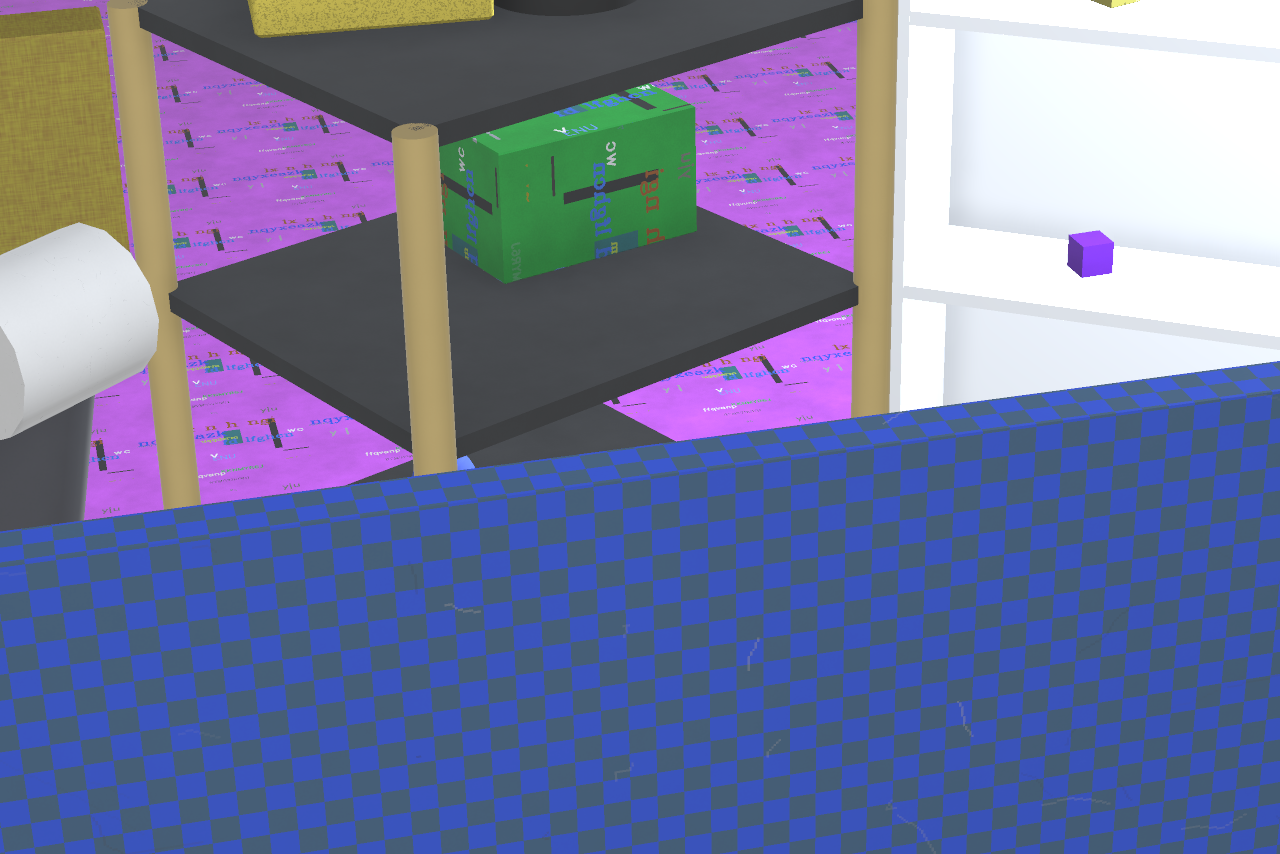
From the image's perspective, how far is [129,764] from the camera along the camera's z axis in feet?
2.69

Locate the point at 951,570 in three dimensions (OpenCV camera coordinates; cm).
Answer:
(9.8, 4.5, 86.1)

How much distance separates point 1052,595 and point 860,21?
1.756ft

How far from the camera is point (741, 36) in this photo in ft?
4.25

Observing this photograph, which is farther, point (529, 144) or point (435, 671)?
point (529, 144)

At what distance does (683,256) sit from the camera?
1447 mm

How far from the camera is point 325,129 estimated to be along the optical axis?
4.35 meters

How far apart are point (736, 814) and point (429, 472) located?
0.41 m

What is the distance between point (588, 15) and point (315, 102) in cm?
15.4

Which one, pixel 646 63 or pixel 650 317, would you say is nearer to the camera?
pixel 646 63

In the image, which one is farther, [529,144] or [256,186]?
[256,186]

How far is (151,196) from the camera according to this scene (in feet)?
4.57

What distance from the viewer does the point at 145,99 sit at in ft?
4.50

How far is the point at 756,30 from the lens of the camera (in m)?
1.30

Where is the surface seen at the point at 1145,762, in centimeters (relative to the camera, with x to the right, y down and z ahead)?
(16.8, 11.2, 91.4)

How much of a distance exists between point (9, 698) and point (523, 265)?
0.65 meters

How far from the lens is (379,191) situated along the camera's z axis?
13.499ft
